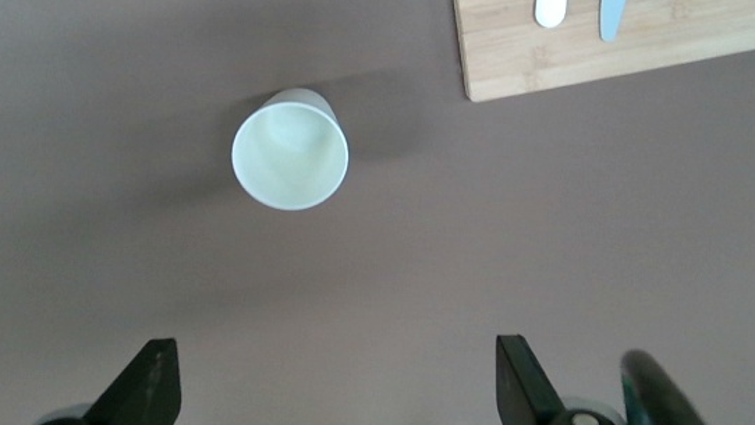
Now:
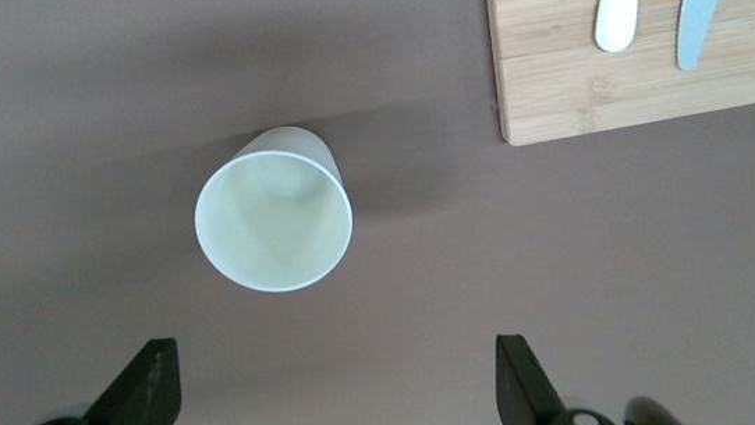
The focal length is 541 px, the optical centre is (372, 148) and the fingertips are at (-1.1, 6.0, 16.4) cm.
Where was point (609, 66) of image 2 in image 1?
[547, 38]
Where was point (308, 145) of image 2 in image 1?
[315, 101]
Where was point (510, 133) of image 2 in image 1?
[471, 91]
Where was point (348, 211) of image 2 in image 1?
[345, 149]
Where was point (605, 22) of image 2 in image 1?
[542, 4]
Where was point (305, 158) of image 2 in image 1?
[314, 108]
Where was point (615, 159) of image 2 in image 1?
[556, 113]
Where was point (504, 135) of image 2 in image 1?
[467, 94]
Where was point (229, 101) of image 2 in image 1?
[250, 67]
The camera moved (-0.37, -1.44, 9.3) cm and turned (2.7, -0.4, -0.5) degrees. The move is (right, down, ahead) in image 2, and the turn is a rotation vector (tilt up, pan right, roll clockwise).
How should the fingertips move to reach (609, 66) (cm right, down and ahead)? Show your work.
Same point in image 1: (547, 38)
Lens distortion: small
Corrected for the turn = (547, 38) rotated by (-2.7, 0.4, 0.5) degrees = (551, 66)
Parallax in x = 551 - 609 = -58 px
Pixels from centre = 551 - 372 = 179 px
Depth = (focal length · move right - pixels from centre · move ahead) / parallax = (541 · (-0.37) - 179 · 9.3) / (-58) = (-200.17 - 1664.7) / (-58) = -1864.87 / (-58) = 32.2 cm
Right of the camera = (x - centre x) · depth / focal length = (609 - 372) · 32.2 / 541 = 14.1 cm
Down from the camera = (y - centre y) · depth / focal length = (66 - 148) · 32.2 / 541 = -4.9 cm
From the fingertips = (right, down, depth) - fingertips = (14.1, -4.9, 32.2) - (-1.1, 6.0, 16.4) = (15.2, -10.9, 15.8) cm
Would closing now pinch that exact spot? no
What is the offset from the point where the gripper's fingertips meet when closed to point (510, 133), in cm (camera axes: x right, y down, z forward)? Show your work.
Same point in image 1: (471, 91)
Lens distortion: small
Corrected for the turn = (471, 91) rotated by (-2.7, 0.4, 0.5) degrees = (475, 117)
Parallax in x = 475 - 510 = -35 px
Pixels from centre = 475 - 372 = 103 px
Depth = (focal length · move right - pixels from centre · move ahead) / parallax = (541 · (-0.37) - 103 · 9.3) / (-35) = (-200.17 - 957.9) / (-35) = -1158.07 / (-35) = 33.1 cm
Right of the camera = (x - centre x) · depth / focal length = (510 - 372) · 33.1 / 541 = 8.4 cm
Down from the camera = (y - centre y) · depth / focal length = (133 - 148) · 33.1 / 541 = -0.9 cm
From the fingertips = (right, down, depth) - fingertips = (8.4, -0.9, 33.1) - (-1.1, 6.0, 16.4) = (9.5, -6.9, 16.7) cm
Would closing now pinch that exact spot? no
